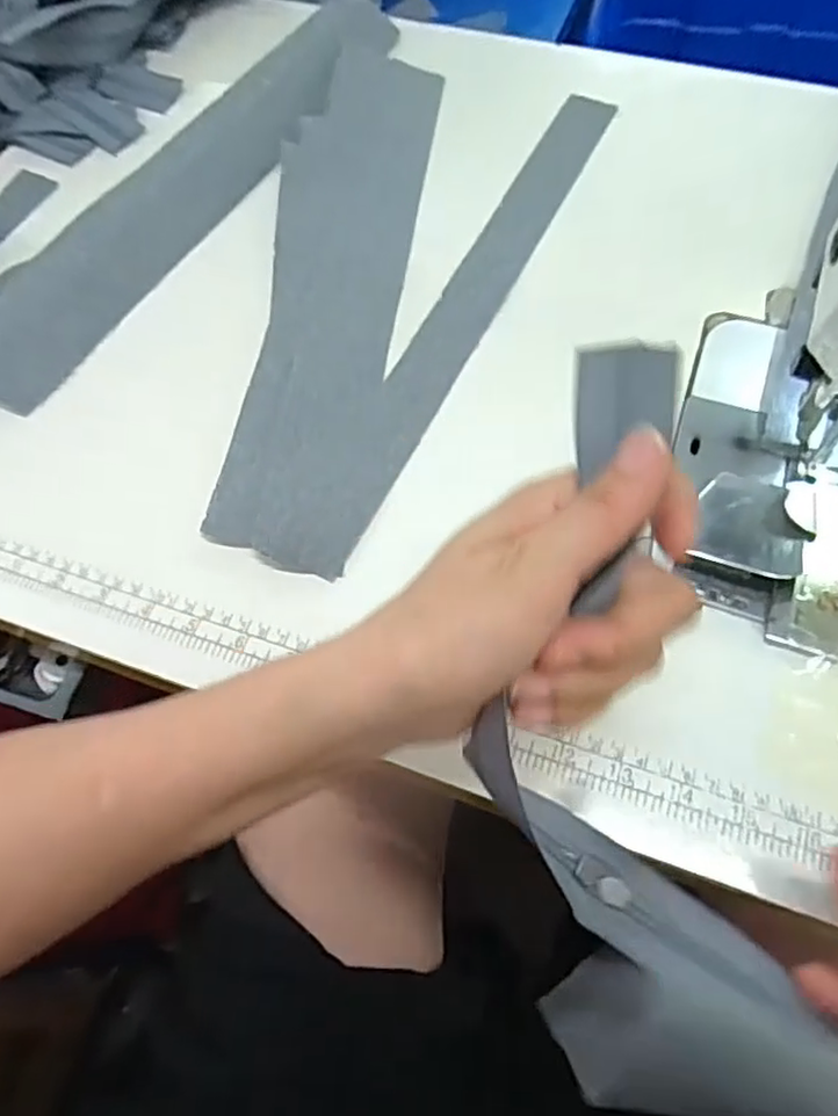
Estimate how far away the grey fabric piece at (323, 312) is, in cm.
44.5
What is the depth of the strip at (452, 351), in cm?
43.3
